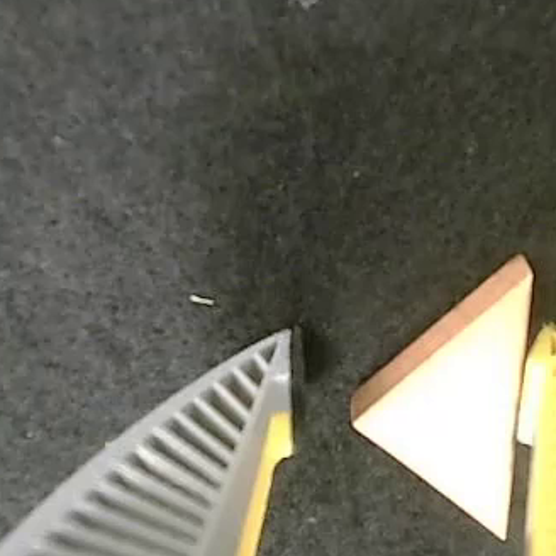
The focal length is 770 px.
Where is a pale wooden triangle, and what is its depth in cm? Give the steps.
Pixel: (453, 402)
Opposite edges: (367, 383), (518, 399)
Apparent size = sqrt((518 - 367)^2 + (399 - 383)^2) = 152 px
Physical size ≈ 2.3 cm
Depth = focal length * physical size / apparent size = 770 * 2.3 / 152 = 11.7 cm
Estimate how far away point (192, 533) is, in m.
0.085
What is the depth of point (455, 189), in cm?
10.3
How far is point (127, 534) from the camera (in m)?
0.084
